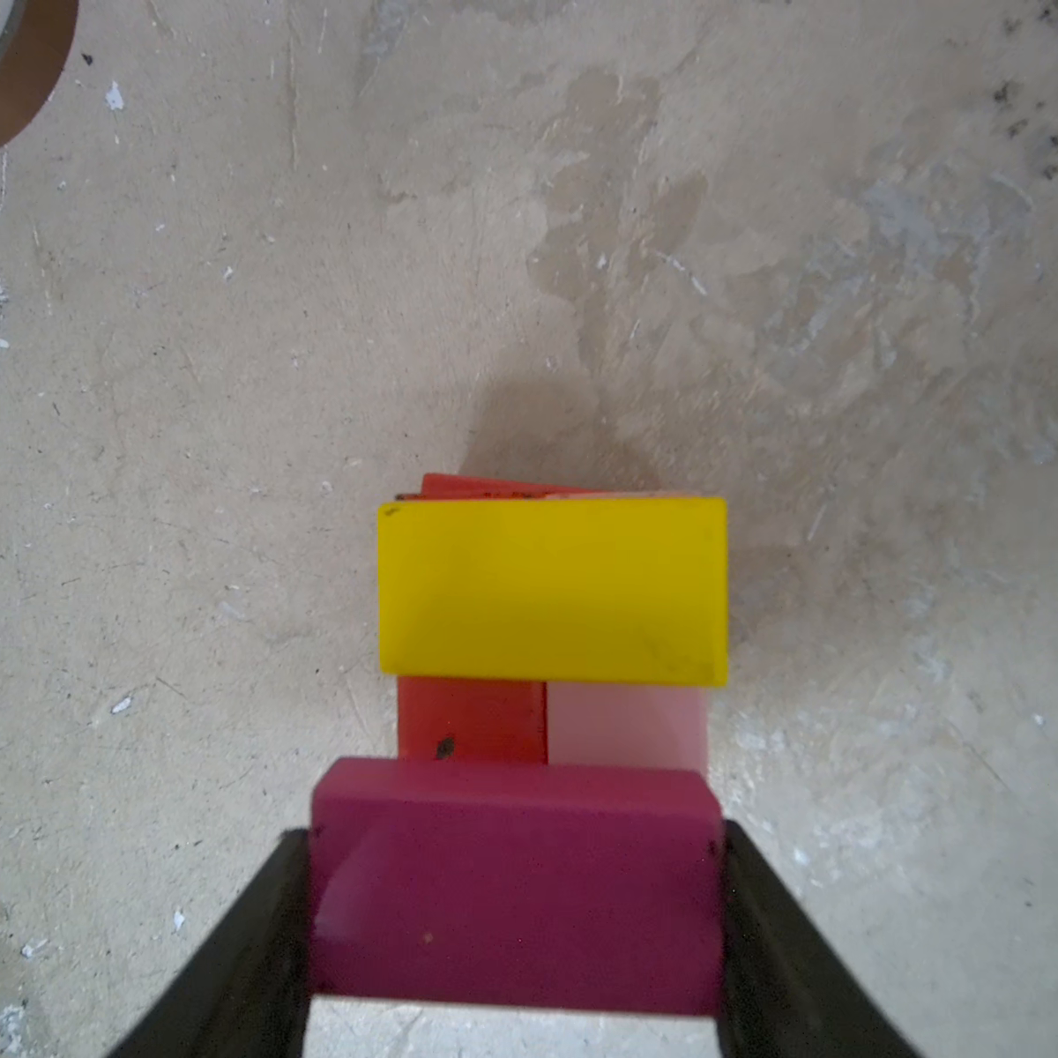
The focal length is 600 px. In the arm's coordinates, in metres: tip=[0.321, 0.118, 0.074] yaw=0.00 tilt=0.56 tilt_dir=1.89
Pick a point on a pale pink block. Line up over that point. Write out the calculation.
Pale pink block: pixel (627, 727)
Spot straight below the gripper: (539, 747)
Error right in the image ≈ 0.021 m
Error up in the image ≈ 0.017 m
Image right, in the arm's axes = (cos(yaw), sin(yaw)) = (cos(0.00), sin(0.00)) = (1.000, 0.000)
Image up, in the arm's axes = (-sin(yaw), cos(yaw)) = (0.000, 1.000)
Move = error right * image right + error up * image up = 0.021 * (1.000, 0.000) + 0.017 * (0.000, 1.000) = (0.021, 0.017) m
Goal = tip + move = (0.321, 0.118) + (0.021, 0.017) = (0.342, 0.135) m
Length of the move = sqrt(0.021^2 + 0.017^2) = 0.027 m
Lined up to begin with (within 0.02 m)? 0.027 >= 0.02, so no
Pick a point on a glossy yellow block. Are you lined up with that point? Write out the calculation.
Glossy yellow block: pixel (554, 592)
Spot straight below the gripper: (539, 747)
Error right in the image ≈ 0.009 m
Error up in the image ≈ 0.041 m
Image right, in the arm's axes = (cos(yaw), sin(yaw)) = (cos(0.00), sin(0.00)) = (1.000, 0.000)
Image up, in the arm's axes = (-sin(yaw), cos(yaw)) = (0.000, 1.000)
Move = error right * image right + error up * image up = 0.009 * (1.000, 0.000) + 0.041 * (0.000, 1.000) = (0.009, 0.041) m
Goal = tip + move = (0.321, 0.118) + (0.009, 0.041) = (0.330, 0.159) m
Length of the move = sqrt(0.009^2 + 0.041^2) = 0.042 m
Lined up (within 0.02 m)? 0.042 >= 0.02, so no
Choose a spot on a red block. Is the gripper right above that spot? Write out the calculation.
Red block: pixel (471, 723)
Spot straight below the gripper: (539, 747)
Error right in the image ≈ -0.008 m
Error up in the image ≈ 0.016 m
Image right, in the arm's axes = (cos(yaw), sin(yaw)) = (cos(0.00), sin(0.00)) = (1.000, 0.000)
Image up, in the arm's axes = (-sin(yaw), cos(yaw)) = (0.000, 1.000)
Move = error right * image right + error up * image up = -0.008 * (1.000, 0.000) + 0.016 * (0.000, 1.000) = (-0.008, 0.016) m
Goal = tip + move = (0.321, 0.118) + (-0.008, 0.016) = (0.313, 0.134) m
Length of the move = sqrt((-0.008)^2 + 0.016^2) = 0.018 m
Lined up (within 0.02 m)? 0.018 < 0.02, so yes
